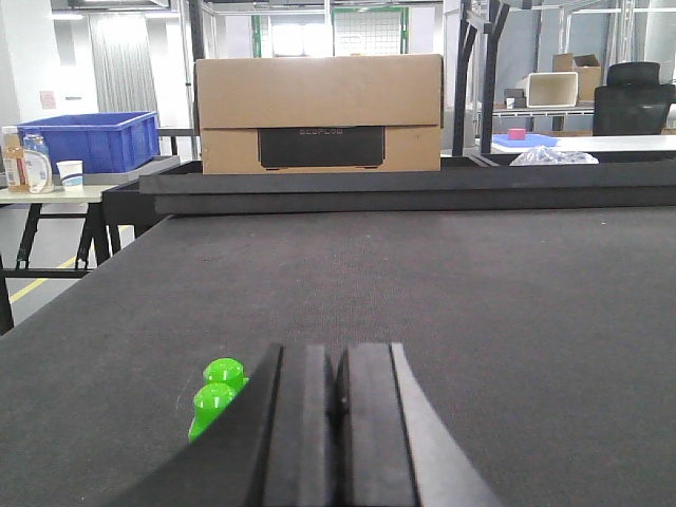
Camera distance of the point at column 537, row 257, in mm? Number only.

713

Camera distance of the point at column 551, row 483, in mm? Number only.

315

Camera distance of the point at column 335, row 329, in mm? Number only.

520

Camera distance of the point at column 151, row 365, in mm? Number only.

464

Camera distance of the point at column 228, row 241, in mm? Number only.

815

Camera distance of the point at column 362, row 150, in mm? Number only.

961

